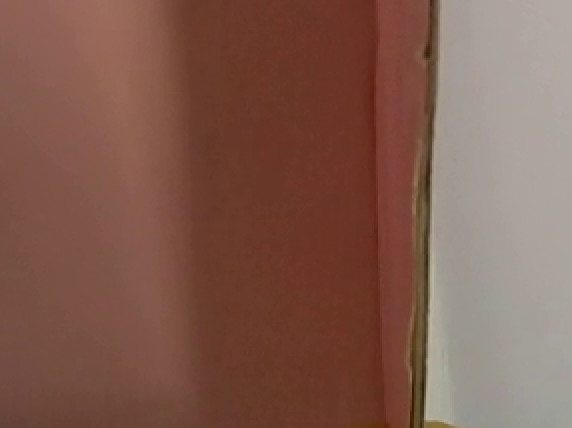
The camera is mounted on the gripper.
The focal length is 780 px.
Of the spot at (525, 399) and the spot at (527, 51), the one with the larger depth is the spot at (525, 399).
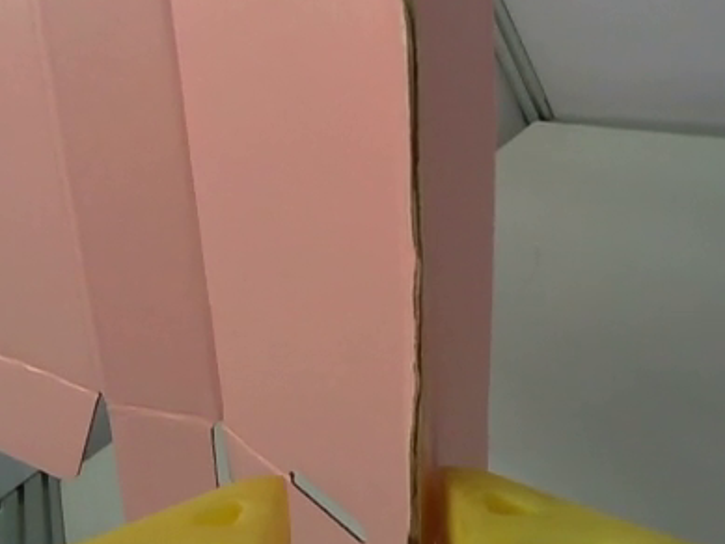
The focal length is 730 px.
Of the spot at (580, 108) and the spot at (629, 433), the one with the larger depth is the spot at (580, 108).
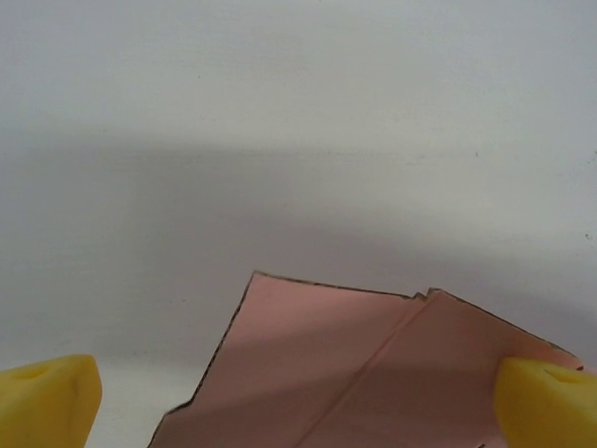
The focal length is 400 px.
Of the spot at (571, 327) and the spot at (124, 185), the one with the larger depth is the spot at (571, 327).
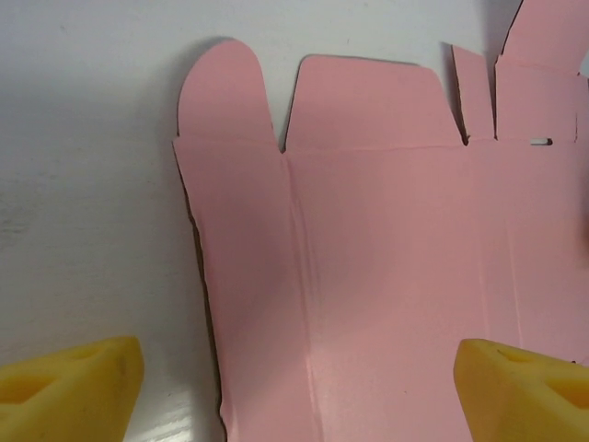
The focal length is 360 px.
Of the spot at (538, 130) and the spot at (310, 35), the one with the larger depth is the spot at (538, 130).
